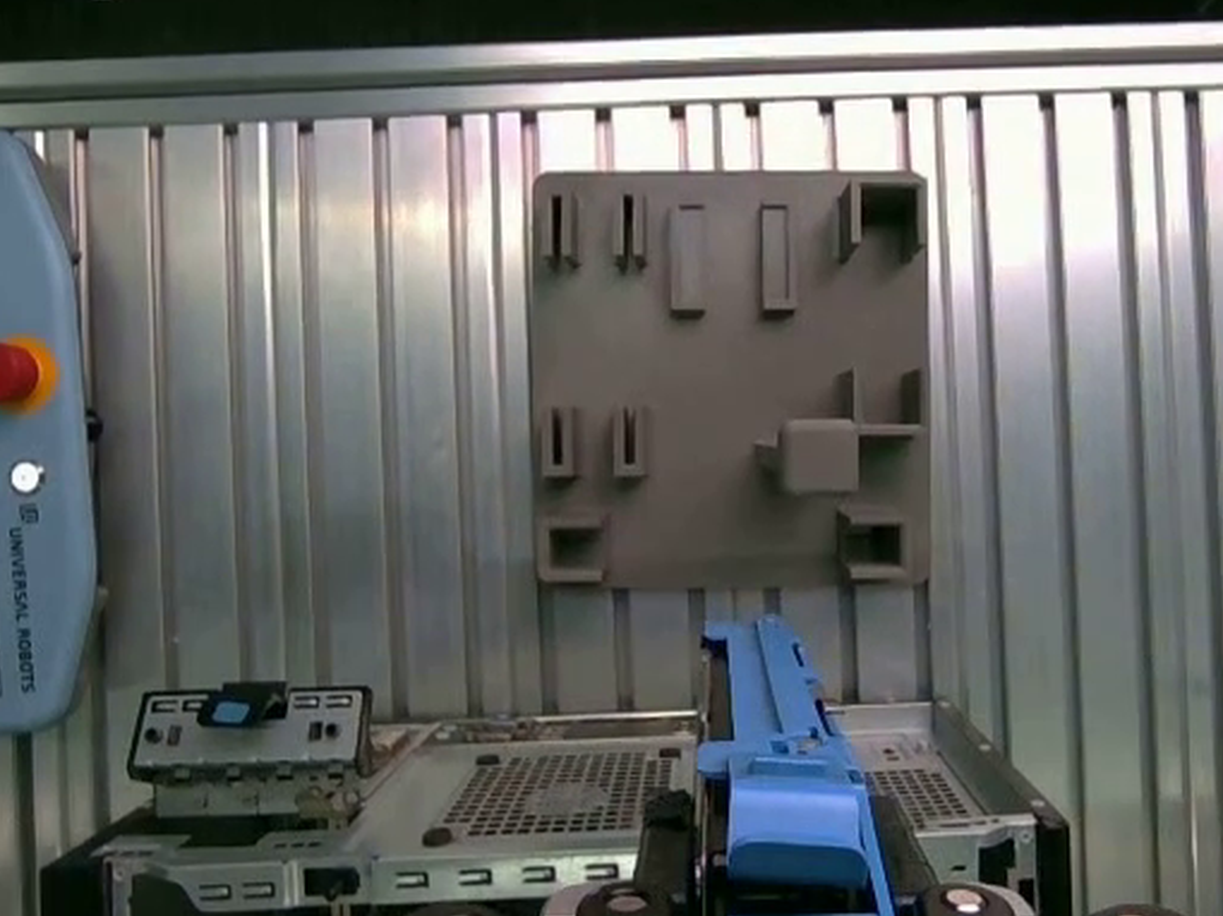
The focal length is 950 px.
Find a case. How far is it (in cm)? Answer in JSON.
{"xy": [552, 806], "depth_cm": 36.9}
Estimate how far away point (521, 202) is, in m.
0.50
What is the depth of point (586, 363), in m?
0.49
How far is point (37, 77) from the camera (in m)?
0.49
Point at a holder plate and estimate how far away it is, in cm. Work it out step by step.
Pixel: (727, 380)
Edges: (729, 173), (729, 588)
Size in pixels = 588 - 173 = 415 px
Actual size ~ 21.5 cm
Distance from the camera = focal length * actual size / size in pixels = 950 * 21.5 / 415 = 49.2 cm
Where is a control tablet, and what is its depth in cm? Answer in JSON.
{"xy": [13, 547], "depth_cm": 45.2}
